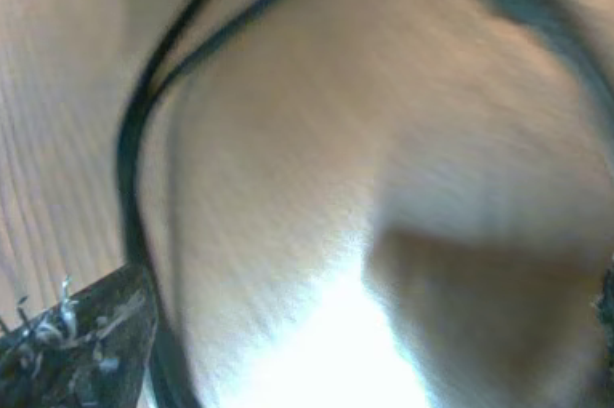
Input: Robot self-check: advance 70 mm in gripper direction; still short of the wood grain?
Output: nope
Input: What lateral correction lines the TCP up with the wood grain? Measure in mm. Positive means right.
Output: +5
